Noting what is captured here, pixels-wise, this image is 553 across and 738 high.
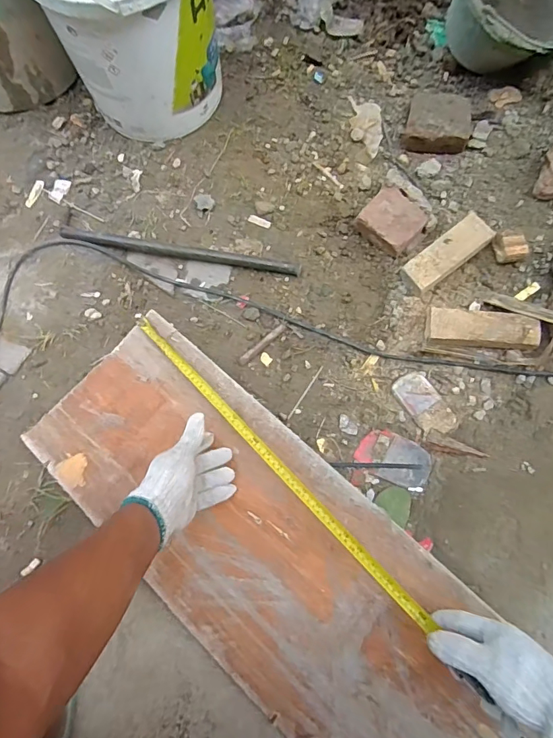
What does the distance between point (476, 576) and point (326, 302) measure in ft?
1.625

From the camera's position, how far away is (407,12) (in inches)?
40.81

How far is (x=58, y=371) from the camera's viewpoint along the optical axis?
0.797 m

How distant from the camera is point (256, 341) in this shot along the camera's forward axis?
799 mm

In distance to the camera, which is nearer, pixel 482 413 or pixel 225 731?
pixel 225 731

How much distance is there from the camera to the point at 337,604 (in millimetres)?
631

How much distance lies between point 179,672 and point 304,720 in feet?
0.601

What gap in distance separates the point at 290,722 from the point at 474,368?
1.930ft

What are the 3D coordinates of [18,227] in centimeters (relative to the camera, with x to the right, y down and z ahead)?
(-50.1, -27.5, 86.4)

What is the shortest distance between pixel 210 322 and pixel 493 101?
0.721m

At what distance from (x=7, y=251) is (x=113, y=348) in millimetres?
296

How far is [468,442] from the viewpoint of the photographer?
72.5 centimetres

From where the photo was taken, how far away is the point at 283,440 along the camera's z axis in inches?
27.71

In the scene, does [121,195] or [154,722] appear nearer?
[154,722]

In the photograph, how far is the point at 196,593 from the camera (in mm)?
645

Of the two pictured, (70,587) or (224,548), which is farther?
(224,548)

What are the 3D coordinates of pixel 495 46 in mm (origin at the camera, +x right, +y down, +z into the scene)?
(401, -588, 813)

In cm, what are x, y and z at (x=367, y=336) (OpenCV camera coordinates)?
(16.3, -5.8, 79.6)

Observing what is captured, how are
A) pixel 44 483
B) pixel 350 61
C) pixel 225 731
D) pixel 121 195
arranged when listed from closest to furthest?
pixel 225 731
pixel 44 483
pixel 121 195
pixel 350 61

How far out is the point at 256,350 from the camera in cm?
79.5

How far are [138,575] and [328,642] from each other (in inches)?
12.17

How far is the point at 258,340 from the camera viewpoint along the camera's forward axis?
2.624ft

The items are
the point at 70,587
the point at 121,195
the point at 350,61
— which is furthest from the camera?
the point at 350,61
